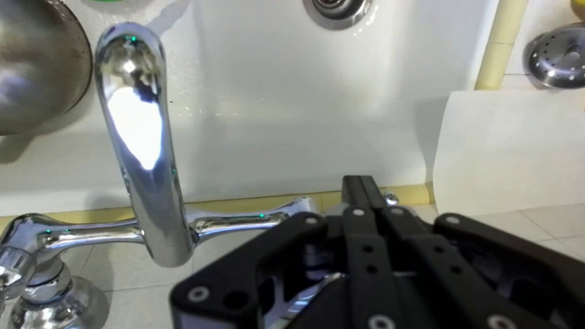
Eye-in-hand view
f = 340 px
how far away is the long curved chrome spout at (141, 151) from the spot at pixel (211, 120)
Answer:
It comes to 37.9 centimeters.
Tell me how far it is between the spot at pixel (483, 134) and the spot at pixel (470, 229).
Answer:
approx 36.0 centimeters
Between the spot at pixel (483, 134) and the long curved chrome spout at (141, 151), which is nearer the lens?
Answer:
the long curved chrome spout at (141, 151)
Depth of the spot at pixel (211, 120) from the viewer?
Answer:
53.3 centimeters, roughly.
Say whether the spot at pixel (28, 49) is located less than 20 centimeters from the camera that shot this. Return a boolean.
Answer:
false
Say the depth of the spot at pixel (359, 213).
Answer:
It's 12.9 centimeters away.
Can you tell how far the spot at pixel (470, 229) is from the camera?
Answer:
Roughly 11.5 centimeters.
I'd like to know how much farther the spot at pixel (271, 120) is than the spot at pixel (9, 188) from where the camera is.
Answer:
It's 16.0 centimeters deeper.
